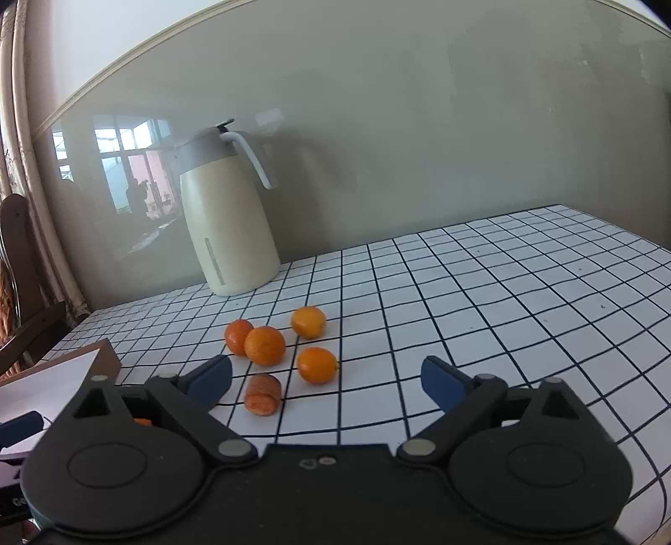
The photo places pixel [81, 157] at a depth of 54.6 cm.
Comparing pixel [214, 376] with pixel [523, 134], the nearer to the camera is pixel [214, 376].
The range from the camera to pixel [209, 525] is 3.6 cm.
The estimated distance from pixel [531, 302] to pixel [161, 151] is 68.6 cm.
